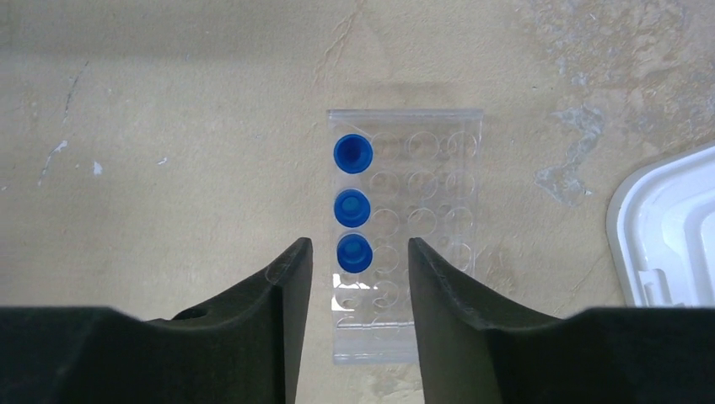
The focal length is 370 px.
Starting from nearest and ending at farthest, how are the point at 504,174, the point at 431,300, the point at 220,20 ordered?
1. the point at 431,300
2. the point at 220,20
3. the point at 504,174

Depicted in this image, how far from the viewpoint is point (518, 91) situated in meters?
0.208

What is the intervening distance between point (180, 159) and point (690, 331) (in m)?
0.222

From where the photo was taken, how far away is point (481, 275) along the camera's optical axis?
0.226 m

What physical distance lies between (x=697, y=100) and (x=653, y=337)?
10.21 inches

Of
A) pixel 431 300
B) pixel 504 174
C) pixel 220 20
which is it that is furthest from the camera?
pixel 504 174

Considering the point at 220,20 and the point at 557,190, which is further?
the point at 557,190

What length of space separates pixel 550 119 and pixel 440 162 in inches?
2.69

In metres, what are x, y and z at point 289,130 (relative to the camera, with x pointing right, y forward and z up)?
(-0.042, 0.206, 0.044)

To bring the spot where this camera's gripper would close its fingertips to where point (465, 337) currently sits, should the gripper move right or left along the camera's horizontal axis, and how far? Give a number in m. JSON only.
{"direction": "right", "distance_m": 0.021}

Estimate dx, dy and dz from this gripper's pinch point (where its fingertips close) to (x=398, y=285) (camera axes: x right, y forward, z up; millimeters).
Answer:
(23, 75, -33)

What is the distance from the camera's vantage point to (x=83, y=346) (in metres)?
0.033

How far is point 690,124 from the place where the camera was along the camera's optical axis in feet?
0.707

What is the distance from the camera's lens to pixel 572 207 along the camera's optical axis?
0.221 metres

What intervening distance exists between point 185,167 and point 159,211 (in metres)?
0.030

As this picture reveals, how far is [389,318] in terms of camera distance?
0.229 metres

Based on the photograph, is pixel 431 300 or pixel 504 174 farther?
pixel 504 174

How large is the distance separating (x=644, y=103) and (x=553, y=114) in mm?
55

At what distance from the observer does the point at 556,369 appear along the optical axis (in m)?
0.043

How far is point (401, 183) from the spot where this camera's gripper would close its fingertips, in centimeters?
7.5

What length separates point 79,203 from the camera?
0.682 ft

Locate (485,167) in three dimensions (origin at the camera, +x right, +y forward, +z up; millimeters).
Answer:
(71, 215, 24)

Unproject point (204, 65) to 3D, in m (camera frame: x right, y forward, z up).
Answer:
(-0.087, 0.198, 0.078)

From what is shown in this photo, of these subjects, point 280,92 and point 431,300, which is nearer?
point 431,300

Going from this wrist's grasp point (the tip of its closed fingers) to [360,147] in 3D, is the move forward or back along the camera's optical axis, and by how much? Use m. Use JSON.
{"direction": "back", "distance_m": 0.027}

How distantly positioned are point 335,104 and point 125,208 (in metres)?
0.135

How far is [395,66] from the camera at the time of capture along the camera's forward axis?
7.97 inches
